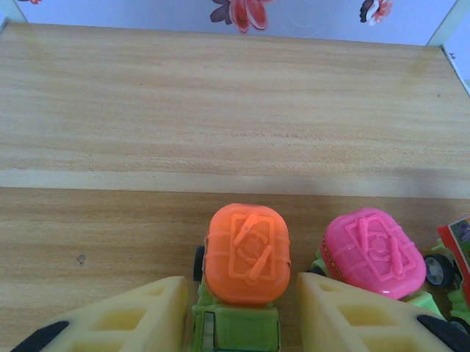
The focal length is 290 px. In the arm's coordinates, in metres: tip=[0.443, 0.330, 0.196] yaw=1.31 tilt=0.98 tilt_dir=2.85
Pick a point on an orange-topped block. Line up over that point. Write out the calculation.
Orange-topped block: pixel (247, 265)
Where the gripper would land: (242, 288)
Gap right in the picture ≈ 0.000 m
Gap up in the picture ≈ 0.003 m
Picture right, in the arm's axes = (cos(yaw), sin(yaw)) = (cos(1.31), sin(1.31)) = (0.258, 0.966)
Picture up, in the arm's axes = (-sin(yaw), cos(yaw)) = (-0.966, 0.258)
Move = gap right × picture right + gap up × picture up = 0.000 × (0.258, 0.966) + 0.003 × (-0.966, 0.258) = (-0.003, 0.001) m
New position = tip + move = (0.443, 0.330) + (-0.003, 0.001) = (0.440, 0.331) m
Distance to move = √((-0.003)² + 0.001²) = 0.003 m
Already lined up (within 0.02 m)? 0.003 < 0.02, so yes
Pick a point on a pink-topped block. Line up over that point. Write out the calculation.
Pink-topped block: pixel (368, 252)
Where the gripper would land: (242, 288)
Gap right in the picture ≈ 0.038 m
Gap up in the picture ≈ 0.008 m
Picture right, in the arm's axes = (cos(yaw), sin(yaw)) = (cos(1.31), sin(1.31)) = (0.258, 0.966)
Picture up, in the arm's axes = (-sin(yaw), cos(yaw)) = (-0.966, 0.258)
Move = gap right × picture right + gap up × picture up = 0.038 × (0.258, 0.966) + 0.008 × (-0.966, 0.258) = (0.002, 0.039) m
New position = tip + move = (0.443, 0.330) + (0.002, 0.039) = (0.445, 0.369) m
Distance to move = √(0.002² + 0.039²) = 0.039 m
Already lined up (within 0.02 m)? 0.039 ≥ 0.02, so no
